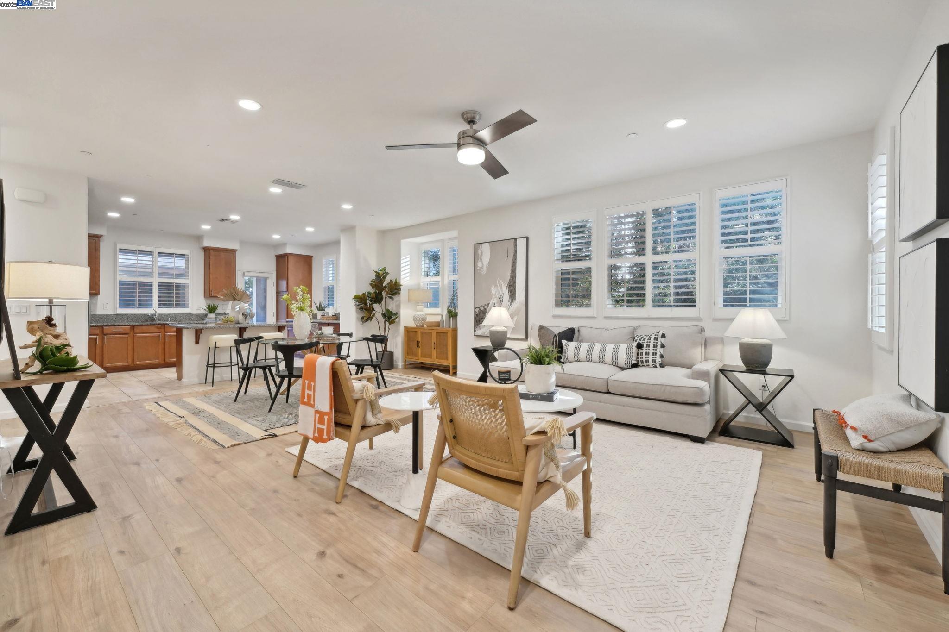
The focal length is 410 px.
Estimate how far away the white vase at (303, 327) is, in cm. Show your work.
Edges: (302, 311), (302, 340)
Actual size ~ 33.0 cm
Apparent size = 340 - 311 = 29 px
Depth = focal length * actual size / apparent size = 410 * 33.0 / 29 = 466.6 cm
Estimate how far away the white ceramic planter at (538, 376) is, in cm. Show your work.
Edges: (524, 378), (555, 378)
Actual size ~ 21.2 cm
Apparent size = 555 - 524 = 31 px
Depth = focal length * actual size / apparent size = 410 * 21.2 / 31 = 280.4 cm
